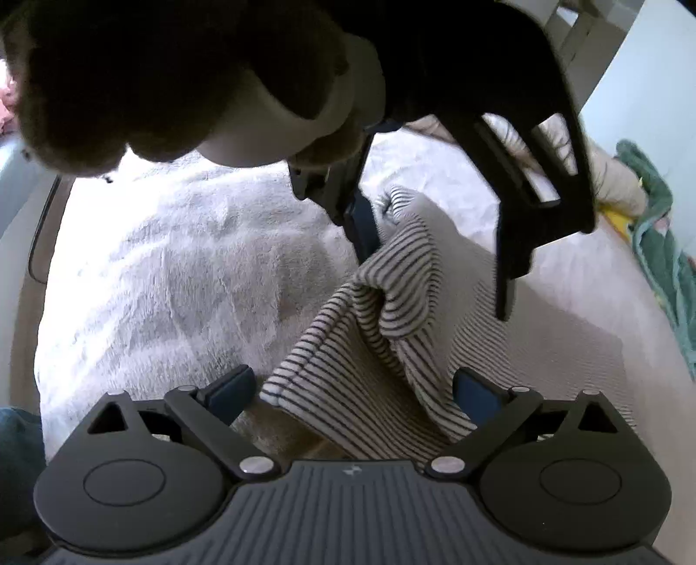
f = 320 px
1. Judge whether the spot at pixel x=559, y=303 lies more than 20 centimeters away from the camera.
yep
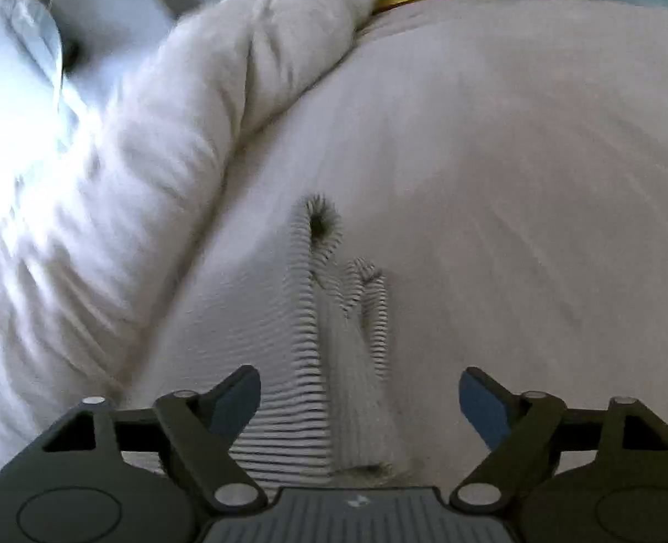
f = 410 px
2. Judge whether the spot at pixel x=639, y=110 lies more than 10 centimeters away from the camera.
yep
